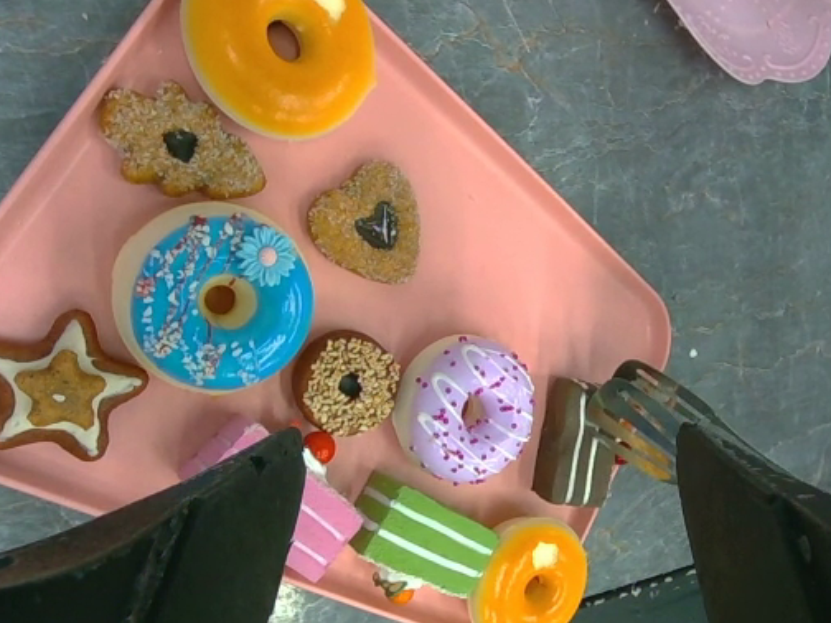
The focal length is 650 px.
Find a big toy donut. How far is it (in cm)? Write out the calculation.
Location: (462, 417)
Opposite edges: (427, 468), (502, 348)
Apparent size = √((502 − 427)² + (468 − 348)²) = 142 px
Real size ≈ 6.4 cm
Depth = focal length × real size ÷ apparent size = 650 × 6.4 ÷ 142 = 29.3 cm
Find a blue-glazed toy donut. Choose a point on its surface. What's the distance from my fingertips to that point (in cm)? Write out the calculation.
Where the fingertips would meet: pixel (487, 443), depth ≈ 14.9 cm
Blue-glazed toy donut: pixel (213, 290), depth ≈ 24.1 cm
Ahead = object depth − fingertip depth = 24.1 − 14.9 = 9.2 cm
Right of the fingertips ≈ -10.4 cm
Down from the fingertips ≈ -4.5 cm
Straight-line distance = √(ahead² + right² + down²) = √(9.2² + (-10.4)² + (-4.5)²) = 14.6 cm
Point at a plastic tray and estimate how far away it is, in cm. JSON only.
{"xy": [516, 272], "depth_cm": 33.4}
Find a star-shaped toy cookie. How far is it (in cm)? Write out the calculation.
Location: (60, 388)
Opposite edges: (51, 326), (69, 452)
Apparent size = √((69 − 51)² + (452 − 326)²) = 127 px
Real size ≈ 4.3 cm
Depth = focal length × real size ÷ apparent size = 650 × 4.3 ÷ 127 = 22.0 cm
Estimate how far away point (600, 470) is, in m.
0.35
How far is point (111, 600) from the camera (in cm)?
7.6
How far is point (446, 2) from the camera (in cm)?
29.6
